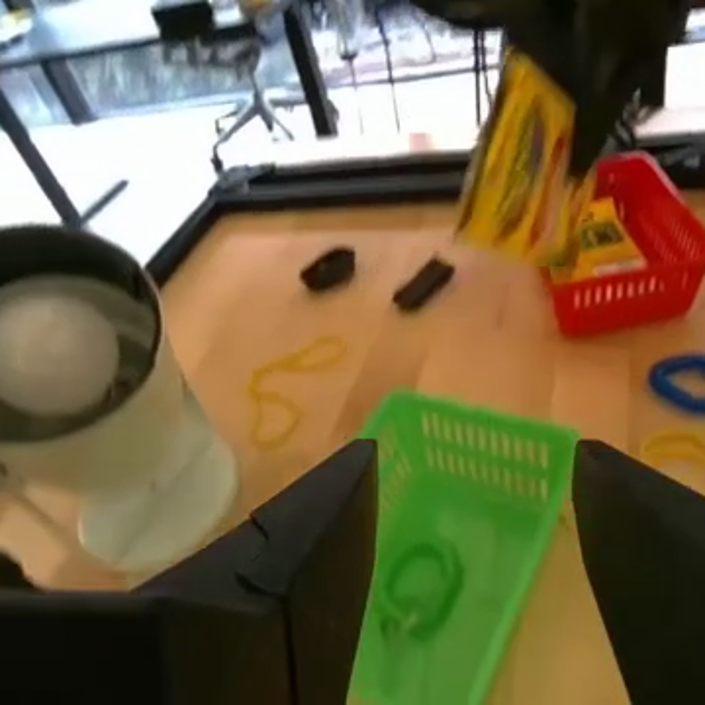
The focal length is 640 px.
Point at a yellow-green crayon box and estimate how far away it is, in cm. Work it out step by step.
Location: (523, 202)
Edges: (506, 253), (561, 90)
Apparent size = √((561 - 506)² + (253 - 90)²) = 172 px
True size ≈ 7.5 cm
Depth = focal length · true size / apparent size = 640 · 7.5 / 172 = 27.9 cm
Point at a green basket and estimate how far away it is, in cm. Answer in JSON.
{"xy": [476, 463], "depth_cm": 35.5}
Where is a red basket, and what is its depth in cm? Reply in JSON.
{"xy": [611, 302], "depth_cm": 42.4}
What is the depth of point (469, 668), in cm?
29.5
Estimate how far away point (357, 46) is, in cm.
246.8
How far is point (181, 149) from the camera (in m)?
3.17
